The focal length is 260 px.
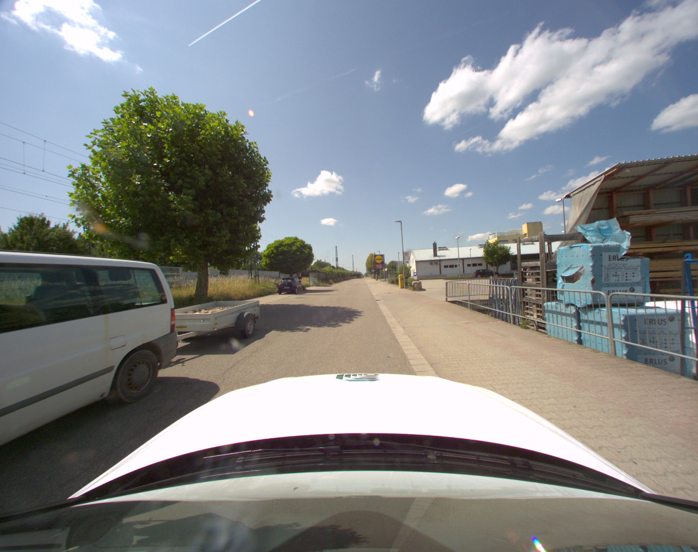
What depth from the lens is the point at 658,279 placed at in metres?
10.6

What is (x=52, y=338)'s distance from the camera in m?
2.43

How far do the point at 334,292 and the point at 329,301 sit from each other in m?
8.57

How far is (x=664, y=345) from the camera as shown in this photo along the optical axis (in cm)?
458

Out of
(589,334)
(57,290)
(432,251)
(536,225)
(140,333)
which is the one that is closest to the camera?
(57,290)

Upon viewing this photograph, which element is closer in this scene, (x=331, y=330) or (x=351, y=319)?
(x=331, y=330)

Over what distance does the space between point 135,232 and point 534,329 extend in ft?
43.0

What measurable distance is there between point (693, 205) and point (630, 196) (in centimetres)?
194

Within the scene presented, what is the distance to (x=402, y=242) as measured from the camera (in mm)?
24814

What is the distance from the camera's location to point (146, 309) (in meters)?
3.53

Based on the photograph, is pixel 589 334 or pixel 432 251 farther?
pixel 432 251

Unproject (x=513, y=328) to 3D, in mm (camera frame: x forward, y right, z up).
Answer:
(6552, 4013, -1335)

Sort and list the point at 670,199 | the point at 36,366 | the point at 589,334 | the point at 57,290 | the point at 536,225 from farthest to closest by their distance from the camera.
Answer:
the point at 536,225 → the point at 670,199 → the point at 589,334 → the point at 57,290 → the point at 36,366

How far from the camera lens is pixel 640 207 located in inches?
472

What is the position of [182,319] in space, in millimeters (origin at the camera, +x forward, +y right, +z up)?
(4257, -2788, -721)

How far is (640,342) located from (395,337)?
14.4ft

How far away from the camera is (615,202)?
39.0 ft

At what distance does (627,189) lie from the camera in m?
12.0

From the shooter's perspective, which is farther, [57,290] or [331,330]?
[331,330]

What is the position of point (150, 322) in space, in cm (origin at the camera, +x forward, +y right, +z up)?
(356, -278, -64)

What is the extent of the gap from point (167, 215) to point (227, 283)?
811 centimetres

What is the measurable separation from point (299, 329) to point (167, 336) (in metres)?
3.97

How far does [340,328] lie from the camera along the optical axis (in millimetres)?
7541
